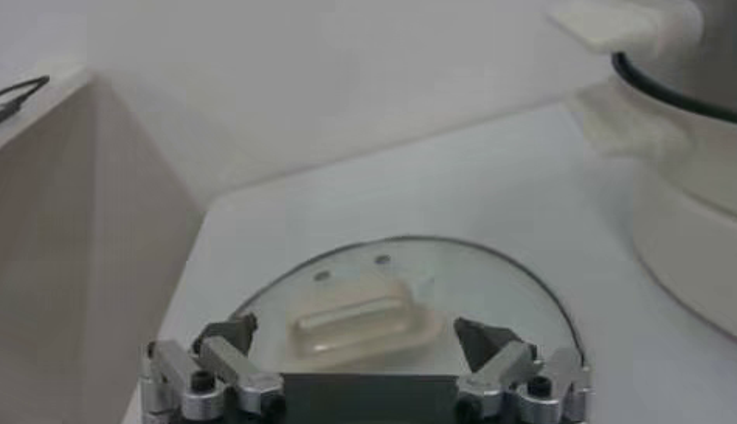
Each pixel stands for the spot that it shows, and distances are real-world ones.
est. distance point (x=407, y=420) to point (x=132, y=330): 78 centimeters.
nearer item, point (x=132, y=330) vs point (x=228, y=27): Point (x=228, y=27).
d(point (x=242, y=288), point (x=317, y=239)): 9 centimeters.
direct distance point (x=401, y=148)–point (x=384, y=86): 8 centimeters.
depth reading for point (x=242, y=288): 49 centimeters.
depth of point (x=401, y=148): 63 centimeters.
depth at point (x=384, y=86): 61 centimeters.
